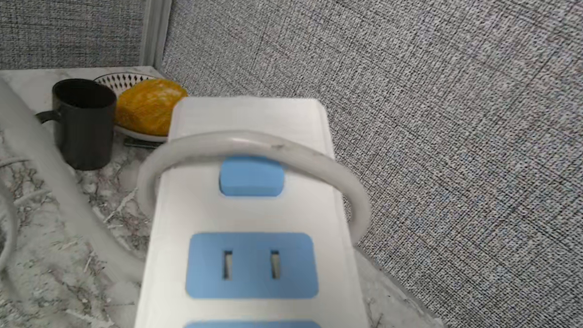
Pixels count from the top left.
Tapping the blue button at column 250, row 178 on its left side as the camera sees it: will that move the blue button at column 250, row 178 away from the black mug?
Yes

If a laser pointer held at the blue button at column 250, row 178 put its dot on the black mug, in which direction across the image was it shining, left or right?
Left

